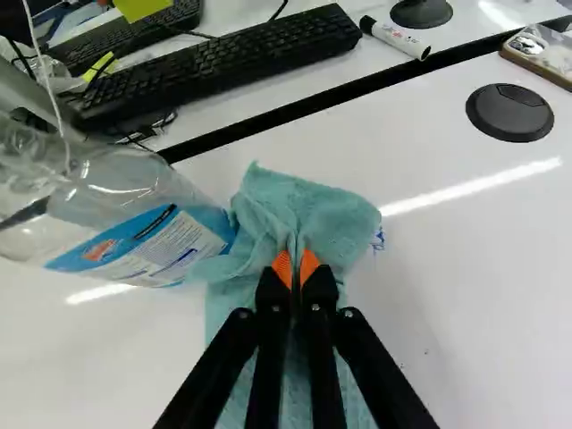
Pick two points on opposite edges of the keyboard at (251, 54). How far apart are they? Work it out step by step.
Physical size ≈ 43.6 cm
Endpoints: (79, 109), (354, 22)
Apparent size = √((354 - 79)² + (109 - 22)²) = 288 px
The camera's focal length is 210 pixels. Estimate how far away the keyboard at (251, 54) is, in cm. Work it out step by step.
Distance from the camera = focal length · physical size / apparent size = 210 · 43.6 / 288 = 31.8 cm
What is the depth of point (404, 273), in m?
0.196
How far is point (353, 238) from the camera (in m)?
0.166
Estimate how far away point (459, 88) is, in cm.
26.1
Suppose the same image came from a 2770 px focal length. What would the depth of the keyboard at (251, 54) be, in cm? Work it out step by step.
Distance from the camera = focal length · physical size / apparent size = 2770 · 43.6 / 288 = 419.3 cm
